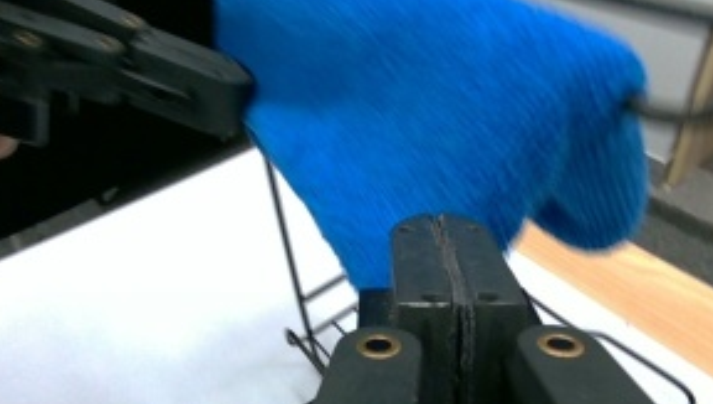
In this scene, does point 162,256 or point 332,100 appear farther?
point 162,256

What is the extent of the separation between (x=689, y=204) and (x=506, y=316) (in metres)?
1.550

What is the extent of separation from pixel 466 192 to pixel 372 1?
6.4 centimetres

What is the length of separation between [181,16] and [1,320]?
3.708 ft

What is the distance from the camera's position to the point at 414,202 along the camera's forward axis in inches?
6.20

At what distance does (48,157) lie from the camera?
4.630 feet

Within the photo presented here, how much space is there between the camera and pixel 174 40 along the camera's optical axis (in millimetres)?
199

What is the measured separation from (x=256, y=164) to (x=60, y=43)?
1.322 feet

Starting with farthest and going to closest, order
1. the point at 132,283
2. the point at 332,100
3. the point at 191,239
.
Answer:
the point at 191,239 → the point at 132,283 → the point at 332,100

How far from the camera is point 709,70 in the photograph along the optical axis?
1228mm

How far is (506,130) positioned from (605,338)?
0.291 metres

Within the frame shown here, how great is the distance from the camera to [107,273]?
47.3cm

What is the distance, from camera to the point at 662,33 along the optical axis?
125.5cm

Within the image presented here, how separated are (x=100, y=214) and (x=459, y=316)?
5.465ft

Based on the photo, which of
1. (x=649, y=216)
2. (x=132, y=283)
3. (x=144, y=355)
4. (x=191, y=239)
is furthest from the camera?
(x=649, y=216)

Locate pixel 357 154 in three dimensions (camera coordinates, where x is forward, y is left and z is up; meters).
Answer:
(0.171, -0.001, 0.015)

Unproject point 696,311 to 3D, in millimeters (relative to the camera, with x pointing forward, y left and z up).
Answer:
(397, -264, -84)

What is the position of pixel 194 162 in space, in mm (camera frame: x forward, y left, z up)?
(1763, 516, 125)

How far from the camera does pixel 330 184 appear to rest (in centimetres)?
17.6

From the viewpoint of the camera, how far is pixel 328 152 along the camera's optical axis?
7.04 inches

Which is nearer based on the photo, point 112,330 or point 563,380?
point 563,380

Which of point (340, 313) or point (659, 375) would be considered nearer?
point (659, 375)

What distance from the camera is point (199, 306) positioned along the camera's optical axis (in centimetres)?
43.4
